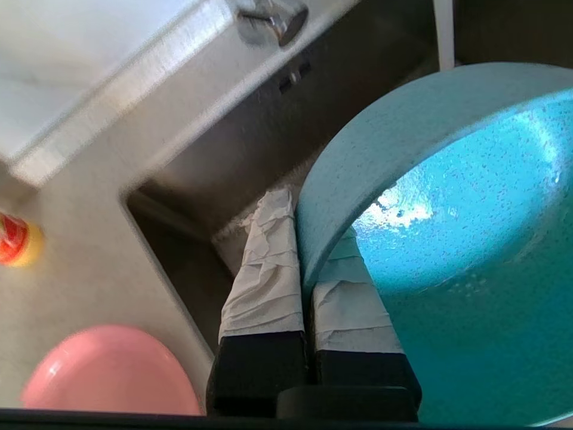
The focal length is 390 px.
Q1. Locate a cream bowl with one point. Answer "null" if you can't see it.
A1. null

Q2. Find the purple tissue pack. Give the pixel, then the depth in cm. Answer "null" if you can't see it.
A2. null

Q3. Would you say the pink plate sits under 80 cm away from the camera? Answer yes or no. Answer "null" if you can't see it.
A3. yes

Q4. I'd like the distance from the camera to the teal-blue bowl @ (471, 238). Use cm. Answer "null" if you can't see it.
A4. 17.8 cm

